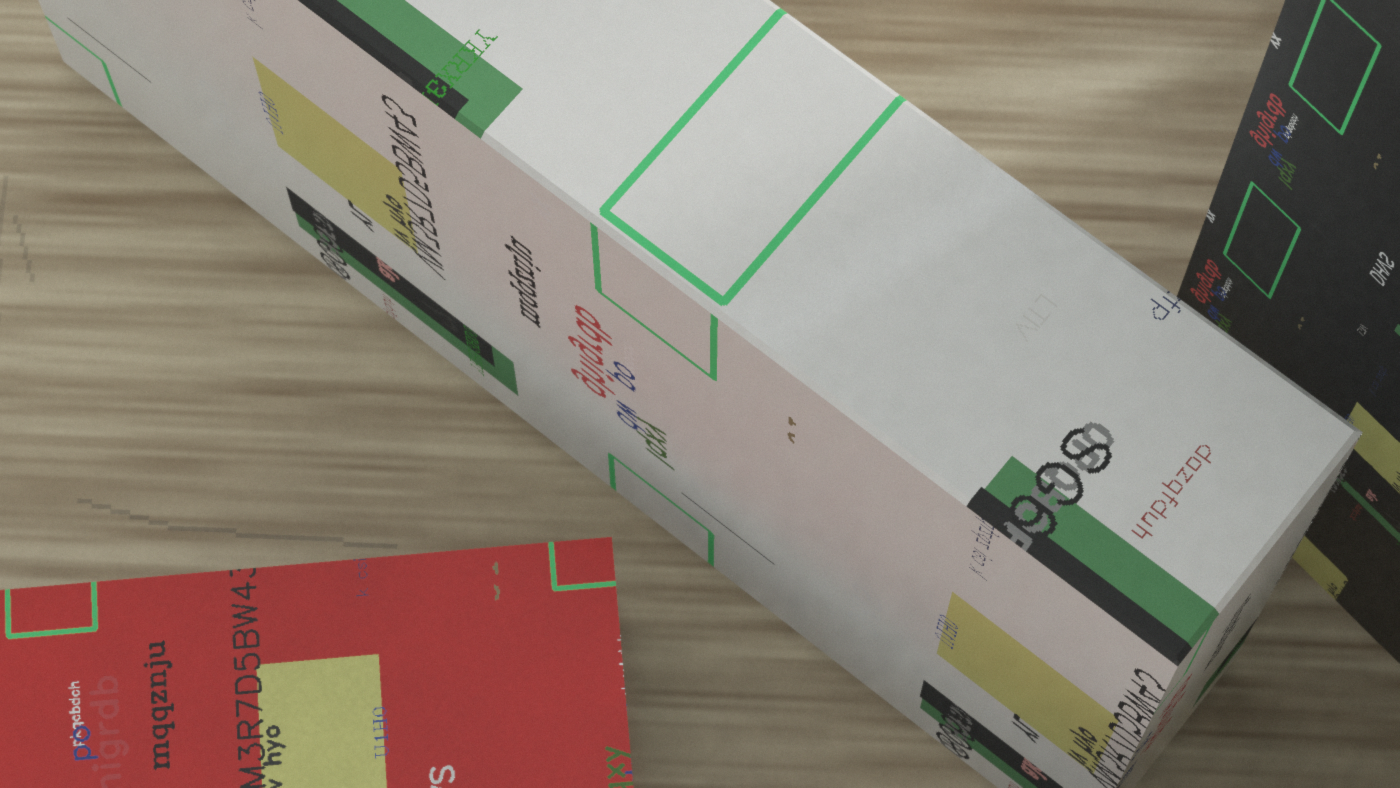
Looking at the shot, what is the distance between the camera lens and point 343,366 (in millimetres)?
494

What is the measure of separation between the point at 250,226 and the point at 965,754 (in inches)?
5.19

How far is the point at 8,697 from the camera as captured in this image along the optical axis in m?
0.45

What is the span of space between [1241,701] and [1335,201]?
0.11 meters

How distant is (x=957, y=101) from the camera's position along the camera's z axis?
509 mm

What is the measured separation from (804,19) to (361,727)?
0.448 feet

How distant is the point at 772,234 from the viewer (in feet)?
1.29

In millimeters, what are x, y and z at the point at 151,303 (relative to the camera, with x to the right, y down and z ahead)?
(-81, -13, 498)

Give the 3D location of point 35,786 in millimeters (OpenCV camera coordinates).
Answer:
(-87, 51, 441)

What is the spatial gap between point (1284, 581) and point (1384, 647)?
1.7 cm

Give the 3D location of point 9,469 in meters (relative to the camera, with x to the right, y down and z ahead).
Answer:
(-0.100, 0.011, 0.489)

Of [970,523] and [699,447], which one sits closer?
[970,523]

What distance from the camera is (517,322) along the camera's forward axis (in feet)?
1.48

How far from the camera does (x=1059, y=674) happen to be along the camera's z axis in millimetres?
409

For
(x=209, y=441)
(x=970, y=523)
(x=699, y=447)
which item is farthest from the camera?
(x=209, y=441)

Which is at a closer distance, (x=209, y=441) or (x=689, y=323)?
(x=689, y=323)

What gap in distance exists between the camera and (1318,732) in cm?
47.6

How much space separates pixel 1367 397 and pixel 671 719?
112mm

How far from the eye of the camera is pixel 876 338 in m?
0.39

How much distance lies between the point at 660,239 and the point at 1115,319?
0.05 metres

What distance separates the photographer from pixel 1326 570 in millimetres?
476

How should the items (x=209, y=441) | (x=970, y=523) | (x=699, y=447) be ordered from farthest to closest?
(x=209, y=441) → (x=699, y=447) → (x=970, y=523)
